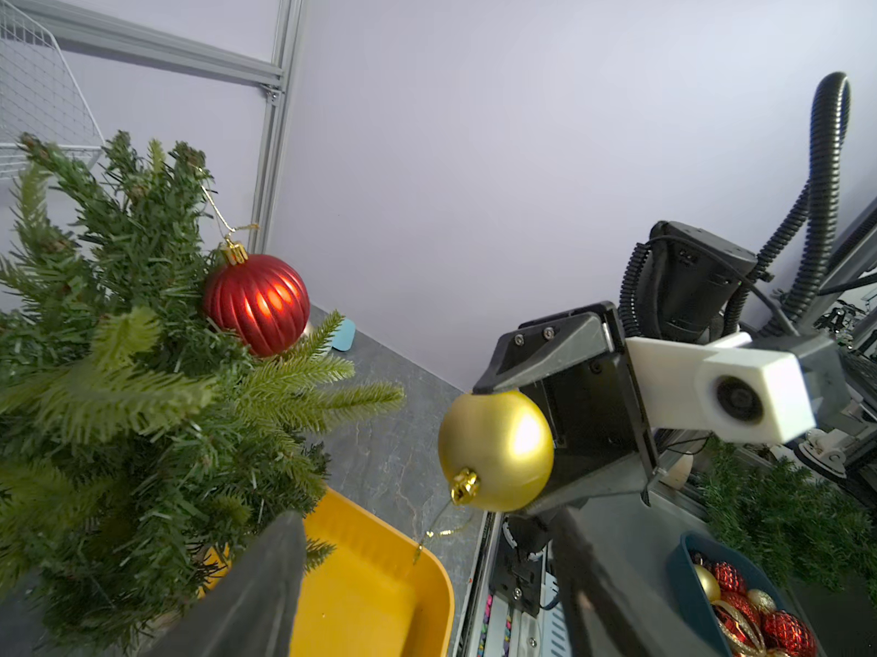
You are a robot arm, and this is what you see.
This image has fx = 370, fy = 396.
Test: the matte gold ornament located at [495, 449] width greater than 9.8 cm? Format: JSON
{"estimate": false}
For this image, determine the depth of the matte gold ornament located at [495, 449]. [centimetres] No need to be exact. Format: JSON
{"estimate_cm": 16}
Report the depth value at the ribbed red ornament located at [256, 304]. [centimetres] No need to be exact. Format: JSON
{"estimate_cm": 19}
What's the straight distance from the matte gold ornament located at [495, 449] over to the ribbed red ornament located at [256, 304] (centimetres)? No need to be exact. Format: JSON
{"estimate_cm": 14}
